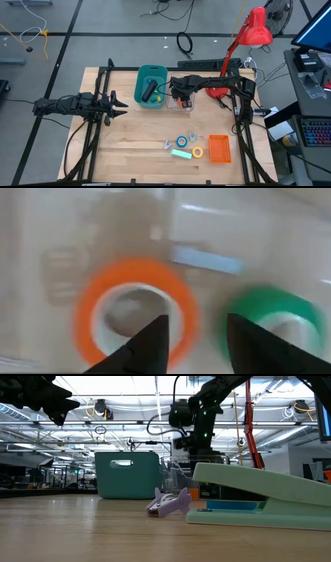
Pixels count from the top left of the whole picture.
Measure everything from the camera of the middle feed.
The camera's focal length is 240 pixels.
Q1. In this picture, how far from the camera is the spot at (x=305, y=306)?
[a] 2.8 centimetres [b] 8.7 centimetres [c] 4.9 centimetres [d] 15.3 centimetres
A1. [d]

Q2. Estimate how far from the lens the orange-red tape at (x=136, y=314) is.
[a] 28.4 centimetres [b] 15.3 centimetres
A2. [b]

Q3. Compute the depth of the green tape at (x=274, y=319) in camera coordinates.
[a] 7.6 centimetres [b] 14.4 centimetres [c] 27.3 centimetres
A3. [b]

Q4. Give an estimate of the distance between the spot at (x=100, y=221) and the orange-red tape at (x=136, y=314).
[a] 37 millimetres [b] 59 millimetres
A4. [b]

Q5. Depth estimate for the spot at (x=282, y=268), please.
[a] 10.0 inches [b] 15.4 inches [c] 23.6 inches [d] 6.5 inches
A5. [d]

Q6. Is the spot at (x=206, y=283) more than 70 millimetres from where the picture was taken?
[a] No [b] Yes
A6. [b]

